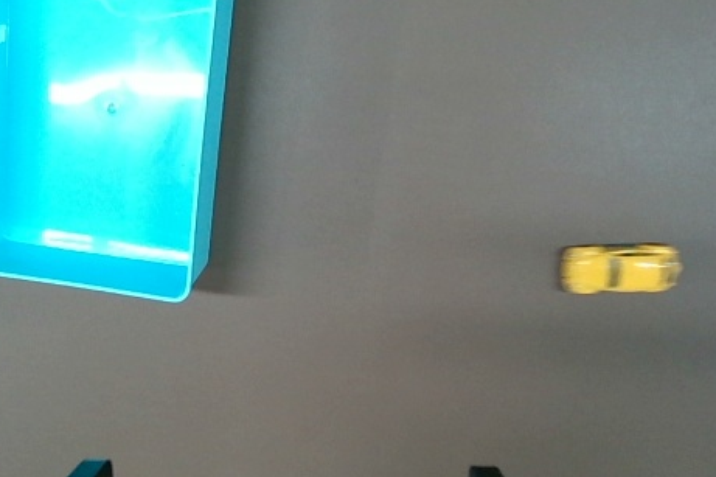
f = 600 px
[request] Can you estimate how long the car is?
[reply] 123 mm
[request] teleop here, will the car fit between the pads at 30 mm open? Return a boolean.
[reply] False
